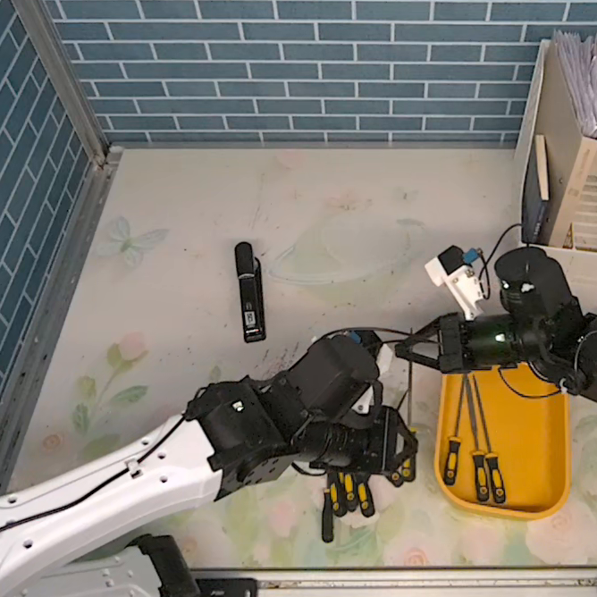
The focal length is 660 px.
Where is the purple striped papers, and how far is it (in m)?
(581, 56), 0.936 m
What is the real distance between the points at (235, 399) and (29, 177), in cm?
68.6
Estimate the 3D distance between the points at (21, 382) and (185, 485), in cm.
62.0
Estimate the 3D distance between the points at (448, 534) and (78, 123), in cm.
93.3
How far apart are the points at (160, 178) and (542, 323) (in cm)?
79.5
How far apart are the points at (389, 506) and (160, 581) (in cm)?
29.5
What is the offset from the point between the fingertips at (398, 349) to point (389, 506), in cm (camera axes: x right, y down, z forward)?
-1.1, 20.4, 2.6
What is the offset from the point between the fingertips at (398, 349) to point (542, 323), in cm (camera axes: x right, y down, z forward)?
14.5, -5.8, -13.7
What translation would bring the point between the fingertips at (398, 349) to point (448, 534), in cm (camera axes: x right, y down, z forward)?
6.2, 23.0, 0.6
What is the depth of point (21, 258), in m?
1.02
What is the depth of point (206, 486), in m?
0.51
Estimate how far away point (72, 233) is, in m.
1.17
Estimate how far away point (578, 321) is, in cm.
69.4
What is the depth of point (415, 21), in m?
1.06
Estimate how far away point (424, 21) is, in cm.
106.4
